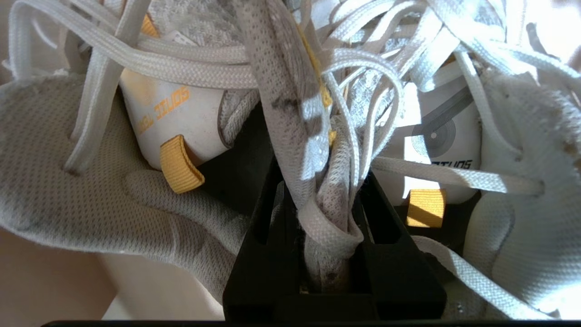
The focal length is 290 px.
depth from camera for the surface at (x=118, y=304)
29 centimetres
